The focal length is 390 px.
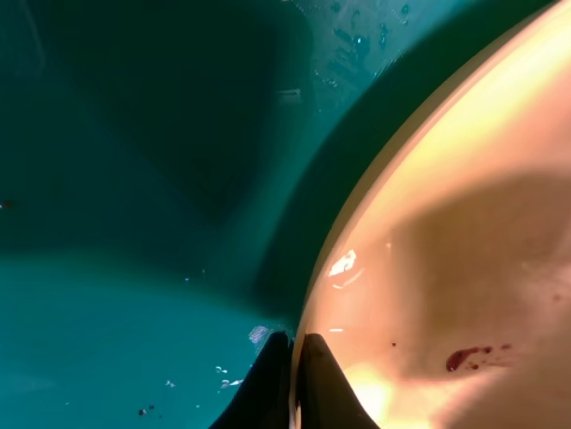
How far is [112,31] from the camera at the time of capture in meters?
0.069

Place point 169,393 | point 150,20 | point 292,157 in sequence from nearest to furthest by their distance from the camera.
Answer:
point 150,20
point 292,157
point 169,393

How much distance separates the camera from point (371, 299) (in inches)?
4.19

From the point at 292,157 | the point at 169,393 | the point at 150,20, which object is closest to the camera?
the point at 150,20

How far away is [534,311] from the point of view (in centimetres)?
12.6

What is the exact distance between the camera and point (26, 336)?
0.096 meters

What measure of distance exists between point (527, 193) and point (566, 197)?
0.014 meters

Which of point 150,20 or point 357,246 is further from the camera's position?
point 357,246

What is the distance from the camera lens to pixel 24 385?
103 mm

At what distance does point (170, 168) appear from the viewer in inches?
3.21

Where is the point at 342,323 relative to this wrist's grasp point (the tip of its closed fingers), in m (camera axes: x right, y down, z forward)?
(0.014, -0.004, 0.011)

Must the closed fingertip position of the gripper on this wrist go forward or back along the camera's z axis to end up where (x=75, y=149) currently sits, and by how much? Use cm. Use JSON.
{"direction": "back", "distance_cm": 1.8}

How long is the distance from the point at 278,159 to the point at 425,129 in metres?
0.036

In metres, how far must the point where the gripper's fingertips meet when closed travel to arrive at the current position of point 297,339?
0.007

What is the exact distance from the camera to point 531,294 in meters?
0.122

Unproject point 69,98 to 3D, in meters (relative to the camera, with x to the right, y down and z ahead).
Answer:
(-0.040, -0.022, 0.073)

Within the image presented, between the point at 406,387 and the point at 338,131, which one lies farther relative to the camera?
the point at 406,387

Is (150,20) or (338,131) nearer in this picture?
(150,20)

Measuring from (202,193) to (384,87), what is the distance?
47mm

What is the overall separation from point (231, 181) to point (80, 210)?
33mm

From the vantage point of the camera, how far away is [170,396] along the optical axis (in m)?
0.113

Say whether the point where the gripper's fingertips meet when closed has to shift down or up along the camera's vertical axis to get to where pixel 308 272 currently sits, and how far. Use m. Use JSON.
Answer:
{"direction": "up", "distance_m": 0.018}

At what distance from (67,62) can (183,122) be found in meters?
0.022

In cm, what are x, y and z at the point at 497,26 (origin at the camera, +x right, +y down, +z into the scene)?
(4.8, -4.2, 8.5)

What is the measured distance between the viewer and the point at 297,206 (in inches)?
3.77

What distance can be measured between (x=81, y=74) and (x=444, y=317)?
0.370 ft

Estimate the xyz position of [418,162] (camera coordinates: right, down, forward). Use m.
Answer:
(0.032, -0.013, 0.094)
